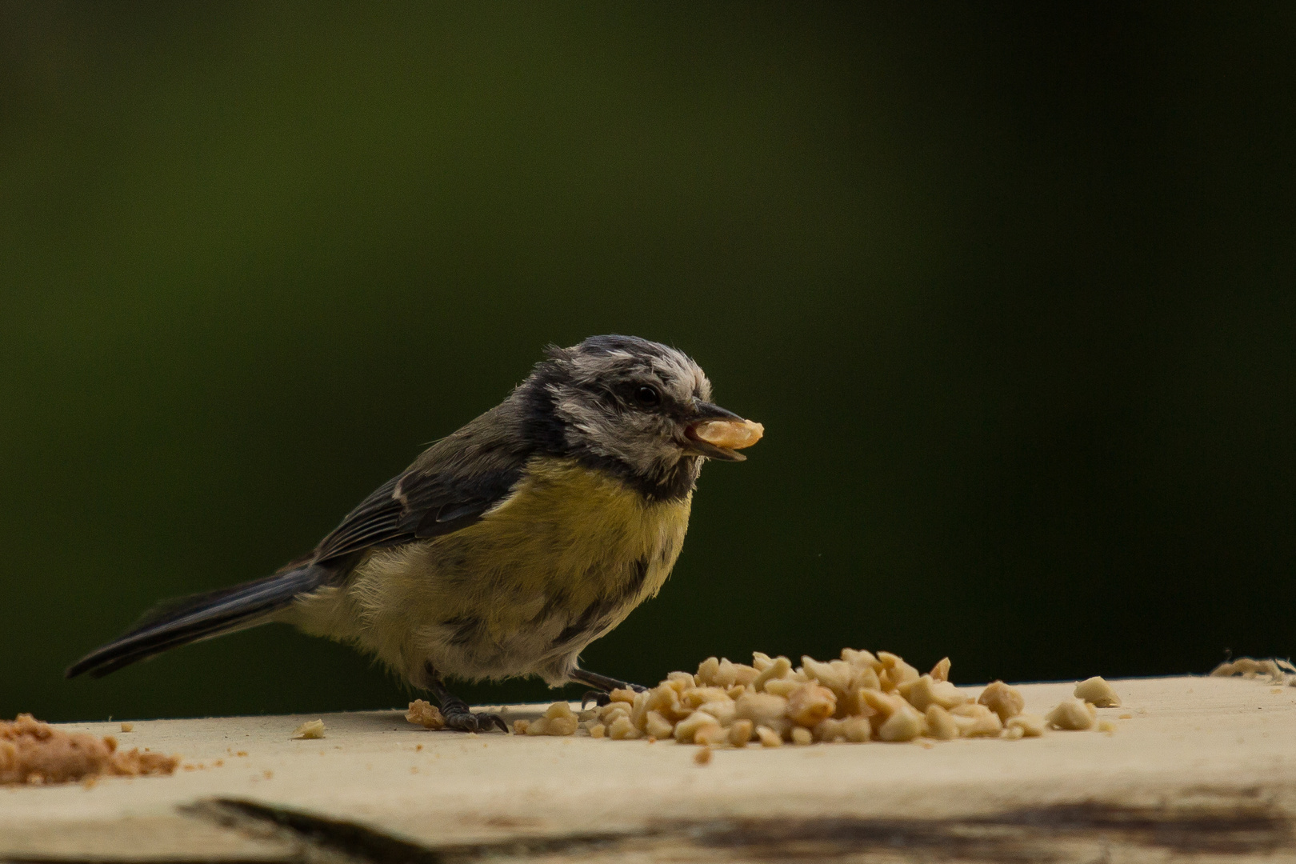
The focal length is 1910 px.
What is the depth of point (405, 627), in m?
0.390
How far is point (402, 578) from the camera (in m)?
0.389
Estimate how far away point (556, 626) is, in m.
0.384
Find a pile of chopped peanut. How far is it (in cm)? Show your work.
Pixel: (819, 705)
Edge pixels: (514, 726), (1115, 700)
Apparent span = √((1115 − 514)² + (726 − 700)²) = 602 px
Actual span ≈ 10.3 cm
Distance = focal length × actual span ÷ apparent span = 1910 × 10.3 ÷ 602 = 32.7 cm
